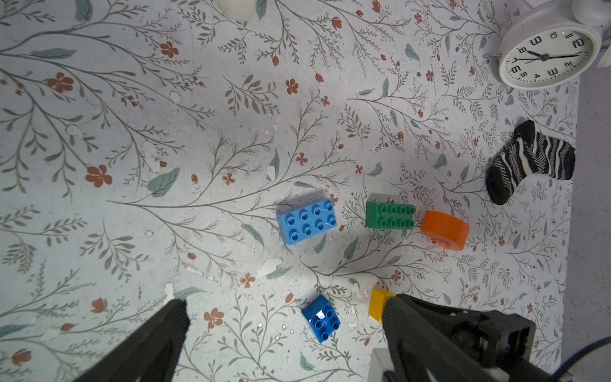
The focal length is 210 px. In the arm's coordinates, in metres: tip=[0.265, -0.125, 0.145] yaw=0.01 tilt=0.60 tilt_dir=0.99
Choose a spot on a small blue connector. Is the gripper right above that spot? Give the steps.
Small blue connector: pixel (319, 313)
Where the gripper would land: (244, 242)
Error right in the image ≈ 0.080 m
Error up in the image ≈ -0.078 m
Image right, in the arm's axes = (cos(yaw), sin(yaw)) = (cos(0.01), sin(0.01)) = (1.000, 0.010)
Image up, in the arm's axes = (-sin(yaw), cos(yaw)) = (-0.010, 1.000)
Move = error right · image right + error up · image up = 0.080 · (1.000, 0.010) + (-0.078) · (-0.010, 1.000) = (0.081, -0.077) m
Target = tip + move = (0.265, -0.125) + (0.081, -0.077) = (0.346, -0.202) m
Length of the move = √(0.081² + (-0.077)²) = 0.112 m
Lined up (within 0.02 m)? 0.112 ≥ 0.02, so no
